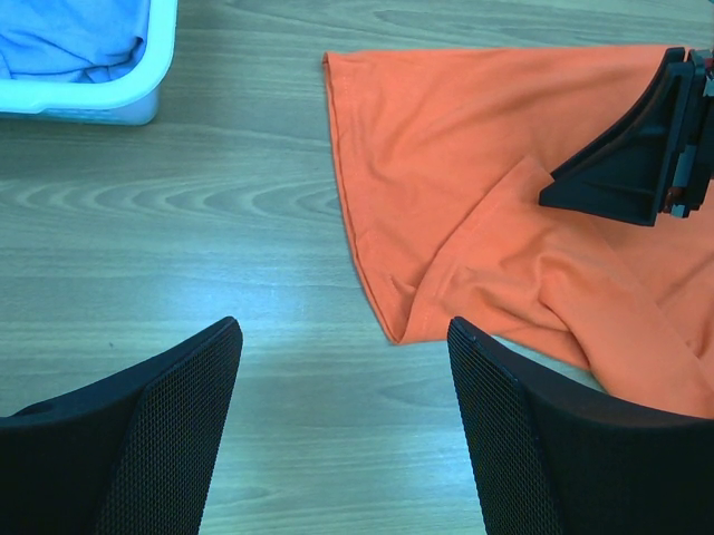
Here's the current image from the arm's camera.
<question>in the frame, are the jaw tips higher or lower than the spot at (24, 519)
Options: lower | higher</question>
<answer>higher</answer>
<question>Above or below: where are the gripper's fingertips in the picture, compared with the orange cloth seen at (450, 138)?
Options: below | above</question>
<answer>below</answer>
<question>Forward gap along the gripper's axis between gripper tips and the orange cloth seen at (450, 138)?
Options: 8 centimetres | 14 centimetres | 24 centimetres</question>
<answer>24 centimetres</answer>
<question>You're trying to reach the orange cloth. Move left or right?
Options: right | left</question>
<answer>right</answer>
